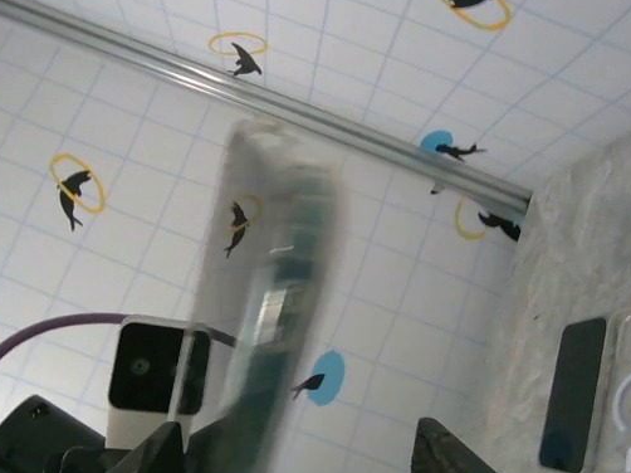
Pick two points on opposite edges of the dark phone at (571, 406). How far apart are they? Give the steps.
Physical size ≈ 14.2 cm
Opposite edges: (560, 470), (586, 321)
Size in the image = sqrt((586 - 560)^2 + (470 - 321)^2) = 151 px
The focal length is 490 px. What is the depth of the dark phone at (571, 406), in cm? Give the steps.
Distance from the camera = focal length * physical size / size in the image = 490 * 14.2 / 151 = 46.1 cm
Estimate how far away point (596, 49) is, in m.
0.479
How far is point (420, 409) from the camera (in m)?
0.746
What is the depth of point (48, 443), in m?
0.273
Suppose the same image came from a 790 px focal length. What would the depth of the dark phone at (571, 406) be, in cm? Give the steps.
Distance from the camera = focal length * physical size / size in the image = 790 * 14.2 / 151 = 74.3 cm
